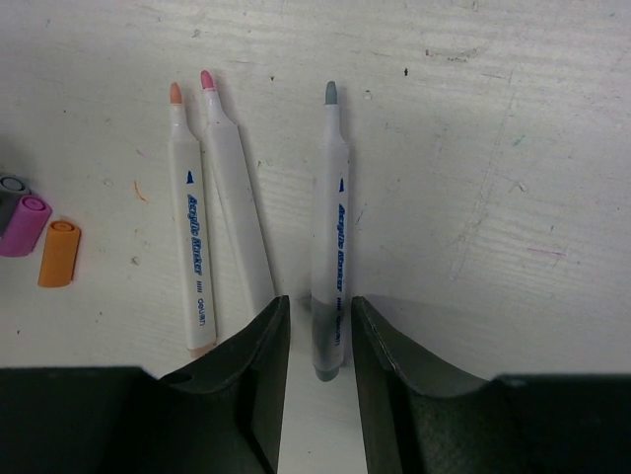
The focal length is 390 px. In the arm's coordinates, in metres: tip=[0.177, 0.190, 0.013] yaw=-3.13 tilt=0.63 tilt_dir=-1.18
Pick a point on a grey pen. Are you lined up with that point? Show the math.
Grey pen: at (333, 217)
Going straight down, the gripper lands at: (320, 289)
Gap right in the picture: about 0.003 m
Gap up in the picture: about 0.028 m
Picture right, in the arm's axes = (cos(yaw), sin(yaw)) = (cos(-3.13), sin(-3.13)) = (-1.000, -0.012)
Picture up, in the arm's axes = (-sin(yaw), cos(yaw)) = (0.012, -1.000)
Move = gap right * picture right + gap up * picture up = 0.003 * (-1.000, -0.012) + 0.028 * (0.012, -1.000) = (-0.003, -0.028) m
New position = tip + move = (0.177, 0.190) + (-0.003, -0.028) = (0.174, 0.162) m
Length of the move = sqrt((-0.003)^2 + (-0.028)^2) = 0.028 m
Lined up (within 0.02 m)? 0.028 >= 0.02, so no
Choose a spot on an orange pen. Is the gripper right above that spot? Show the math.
Orange pen: at (189, 227)
Going straight down, the gripper lands at: (320, 289)
Gap right in the picture: about -0.052 m
Gap up in the picture: about 0.023 m
Picture right, in the arm's axes = (cos(yaw), sin(yaw)) = (cos(-3.13), sin(-3.13)) = (-1.000, -0.012)
Picture up, in the arm's axes = (-sin(yaw), cos(yaw)) = (0.012, -1.000)
Move = gap right * picture right + gap up * picture up = -0.052 * (-1.000, -0.012) + 0.023 * (0.012, -1.000) = (0.052, -0.022) m
New position = tip + move = (0.177, 0.190) + (0.052, -0.022) = (0.229, 0.168) m
Length of the move = sqrt(0.052^2 + (-0.022)^2) = 0.056 m
Lined up (within 0.02 m)? 0.056 >= 0.02, so no
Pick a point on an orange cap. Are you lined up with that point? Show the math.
Orange cap: at (58, 254)
Going straight down, the gripper lands at: (320, 289)
Gap right in the picture: about -0.121 m
Gap up in the picture: about 0.005 m
Picture right, in the arm's axes = (cos(yaw), sin(yaw)) = (cos(-3.13), sin(-3.13)) = (-1.000, -0.012)
Picture up, in the arm's axes = (-sin(yaw), cos(yaw)) = (0.012, -1.000)
Move = gap right * picture right + gap up * picture up = -0.121 * (-1.000, -0.012) + 0.005 * (0.012, -1.000) = (0.121, -0.004) m
New position = tip + move = (0.177, 0.190) + (0.121, -0.004) = (0.298, 0.186) m
Length of the move = sqrt(0.121^2 + (-0.004)^2) = 0.121 m
Lined up (within 0.02 m)? 0.121 >= 0.02, so no
